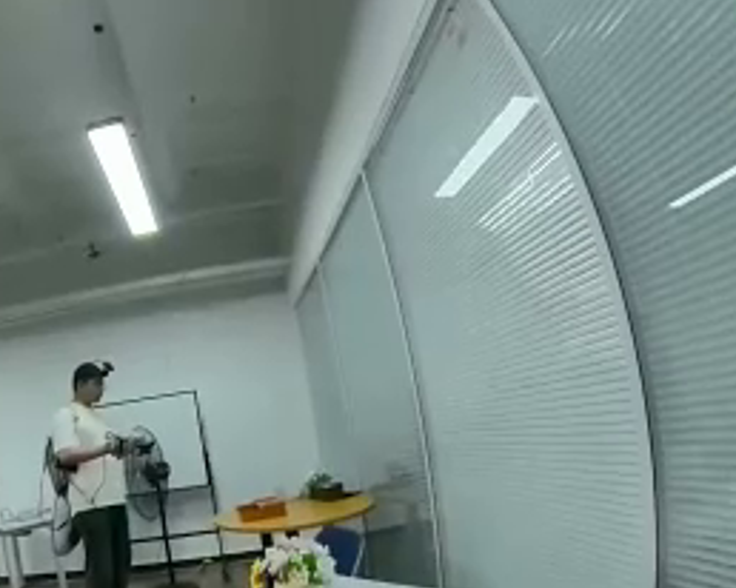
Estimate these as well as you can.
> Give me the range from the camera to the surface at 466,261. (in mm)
The camera is 1589 millimetres from the surface at 466,261.
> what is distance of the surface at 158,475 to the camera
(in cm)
I'd say 296.9 centimetres.
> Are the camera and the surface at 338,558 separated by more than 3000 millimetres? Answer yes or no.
no
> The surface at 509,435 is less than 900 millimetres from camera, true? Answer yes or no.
no
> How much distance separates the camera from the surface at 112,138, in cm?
Around 211.2 centimetres.
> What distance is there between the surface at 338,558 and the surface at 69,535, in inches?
The distance is about 72.6 inches.
